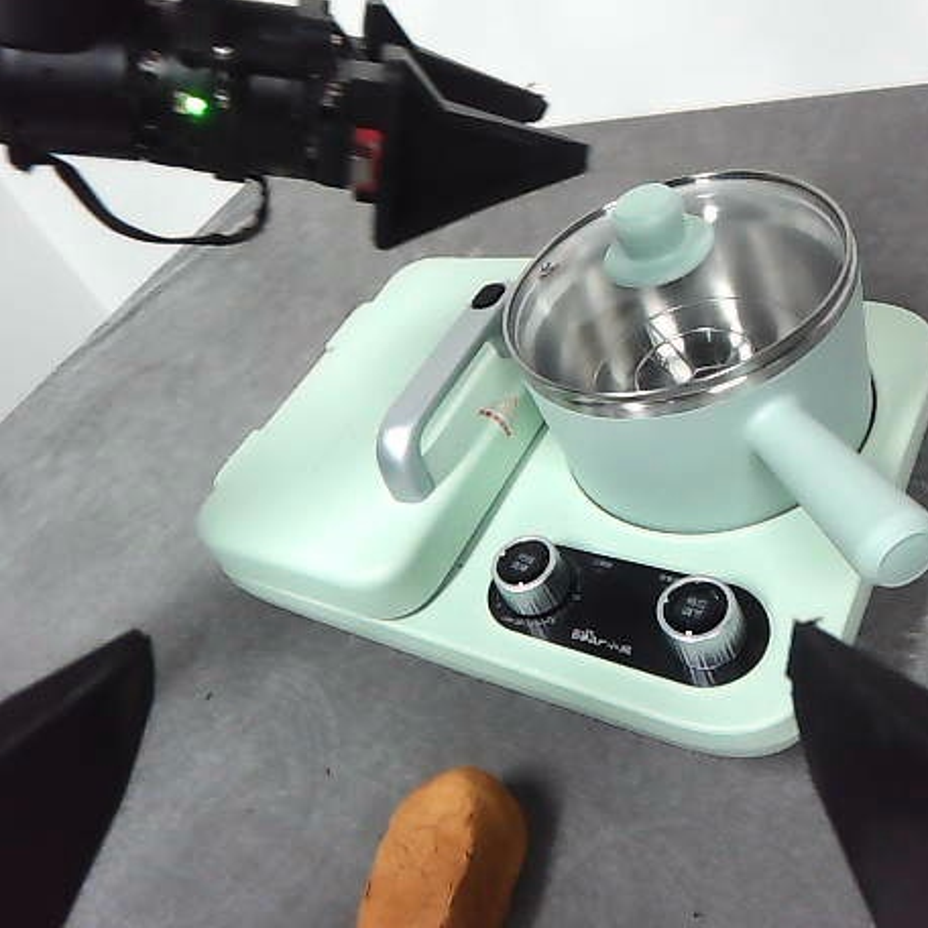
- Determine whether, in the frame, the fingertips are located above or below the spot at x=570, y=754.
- In the frame, the fingertips are above the spot at x=570, y=754.
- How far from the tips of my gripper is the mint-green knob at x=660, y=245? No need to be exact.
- I estimate 29cm.
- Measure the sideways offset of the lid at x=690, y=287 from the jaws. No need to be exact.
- Probably 10cm to the right.
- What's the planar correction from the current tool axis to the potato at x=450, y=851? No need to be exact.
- The gripper should go 1cm to the left and 22cm down.
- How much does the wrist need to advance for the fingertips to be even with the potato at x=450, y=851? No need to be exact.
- 18cm in the pointing direction.
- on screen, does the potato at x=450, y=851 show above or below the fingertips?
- The potato at x=450, y=851 appears below the fingertips in the picture.
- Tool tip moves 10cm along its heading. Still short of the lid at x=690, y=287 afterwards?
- Yes.
